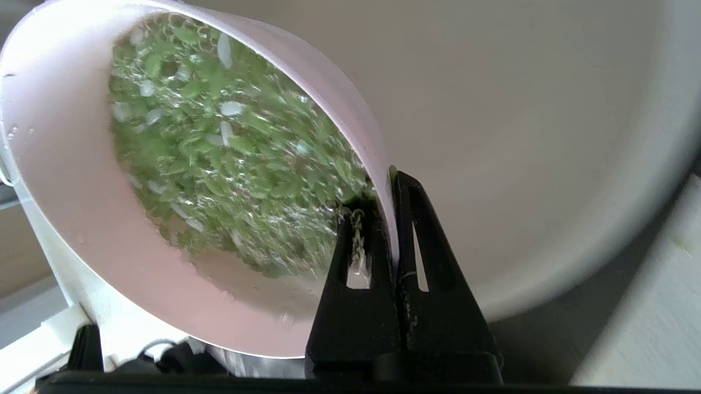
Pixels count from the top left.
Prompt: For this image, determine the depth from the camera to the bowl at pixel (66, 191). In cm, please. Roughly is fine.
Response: About 16 centimetres from the camera.

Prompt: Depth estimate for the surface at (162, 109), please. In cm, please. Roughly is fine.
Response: That's 16 centimetres.

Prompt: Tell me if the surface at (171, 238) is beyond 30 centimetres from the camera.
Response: No

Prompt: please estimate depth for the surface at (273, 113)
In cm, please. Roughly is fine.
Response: It's about 14 centimetres away.

